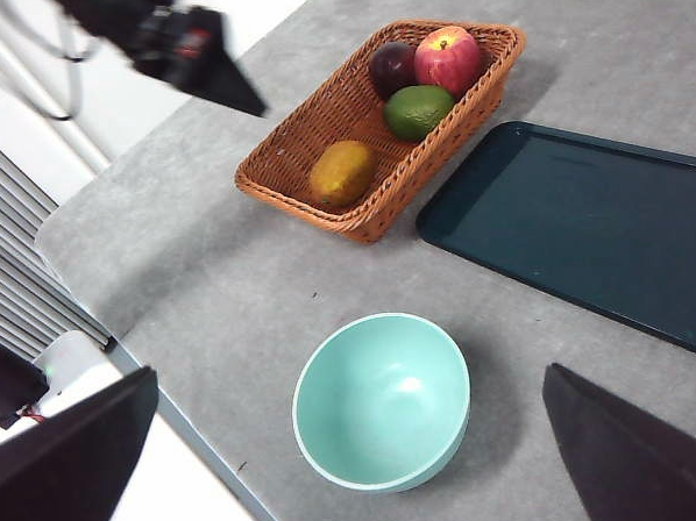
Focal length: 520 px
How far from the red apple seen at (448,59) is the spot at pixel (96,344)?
Around 46.7 cm.
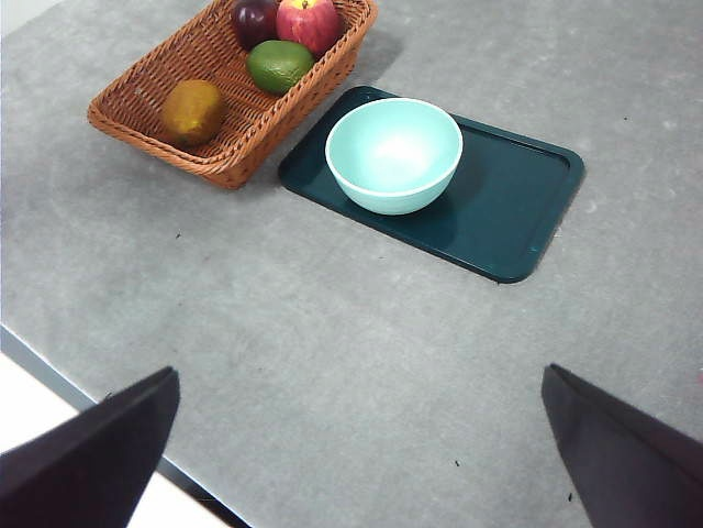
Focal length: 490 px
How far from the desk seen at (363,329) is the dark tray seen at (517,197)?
Around 19.1 cm.
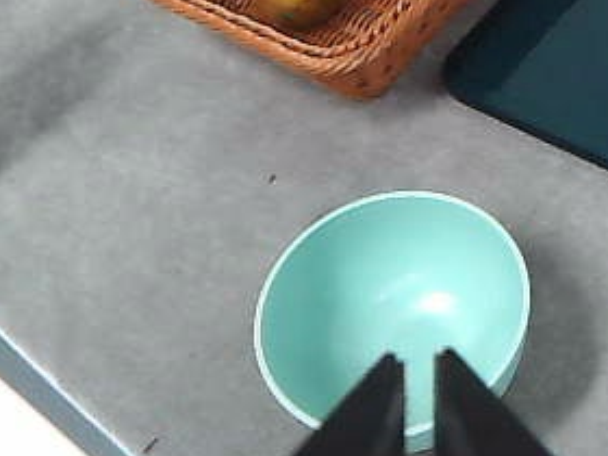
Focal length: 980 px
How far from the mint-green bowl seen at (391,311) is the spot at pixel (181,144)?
Around 19.0 cm.
